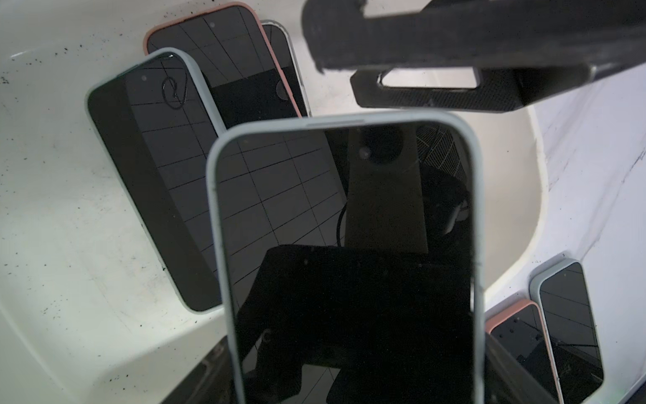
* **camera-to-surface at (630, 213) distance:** 13.3 inches
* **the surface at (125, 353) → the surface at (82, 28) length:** 7.8 inches
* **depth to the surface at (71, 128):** 7.4 inches
